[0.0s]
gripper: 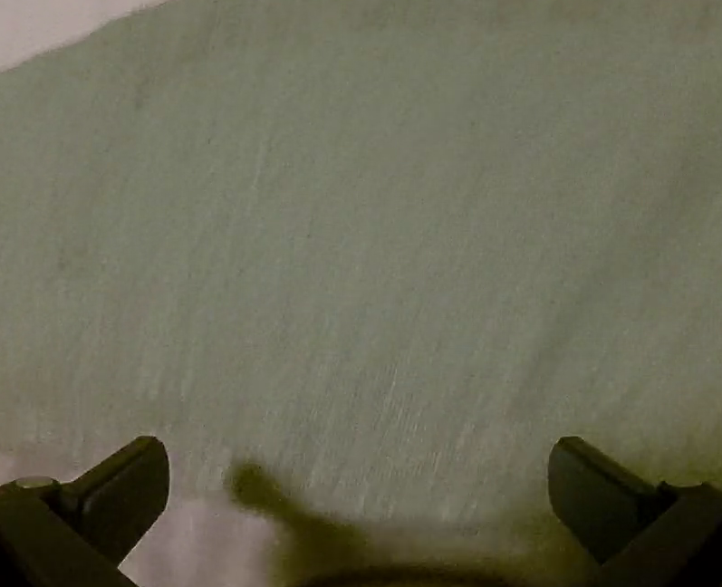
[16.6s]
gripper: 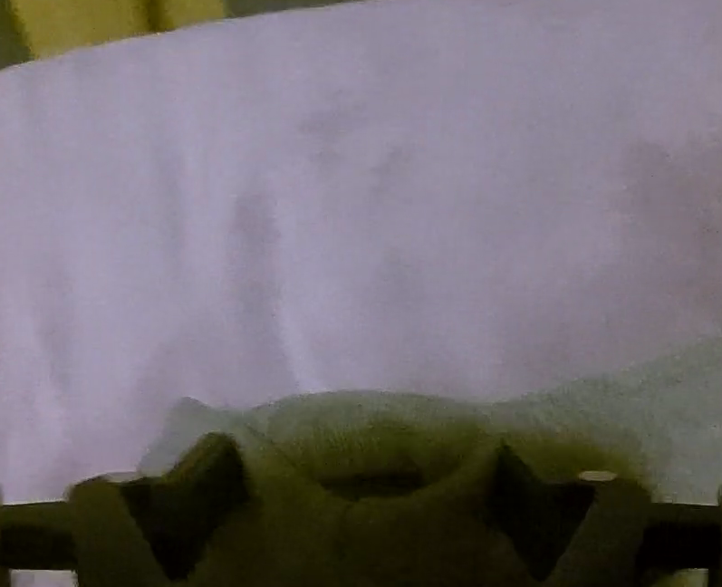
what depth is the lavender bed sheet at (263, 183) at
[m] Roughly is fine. It's roughly 0.31 m from the lens.
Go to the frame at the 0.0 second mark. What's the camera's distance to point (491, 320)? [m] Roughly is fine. Maybe 0.21 m.
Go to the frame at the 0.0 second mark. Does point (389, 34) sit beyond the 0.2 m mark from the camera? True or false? true
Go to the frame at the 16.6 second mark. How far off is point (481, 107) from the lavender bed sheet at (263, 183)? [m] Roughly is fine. Just about 0.12 m.
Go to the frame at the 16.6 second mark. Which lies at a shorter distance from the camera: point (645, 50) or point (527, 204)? The closer one is point (527, 204).
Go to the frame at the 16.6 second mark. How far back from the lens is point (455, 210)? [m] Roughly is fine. 0.30 m.
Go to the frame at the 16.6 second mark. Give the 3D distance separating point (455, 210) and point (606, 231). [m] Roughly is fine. ~0.07 m
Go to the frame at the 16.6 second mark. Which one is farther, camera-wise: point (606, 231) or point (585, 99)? The more distant is point (585, 99).
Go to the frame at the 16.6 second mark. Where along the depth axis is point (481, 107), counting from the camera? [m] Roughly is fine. The camera is 0.34 m from point (481, 107).
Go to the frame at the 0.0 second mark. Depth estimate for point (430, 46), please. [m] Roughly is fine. Maybe 0.28 m.
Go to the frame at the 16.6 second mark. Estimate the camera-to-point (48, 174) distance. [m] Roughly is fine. Close to 0.31 m.
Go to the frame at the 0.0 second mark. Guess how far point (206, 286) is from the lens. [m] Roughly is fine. Close to 0.24 m.
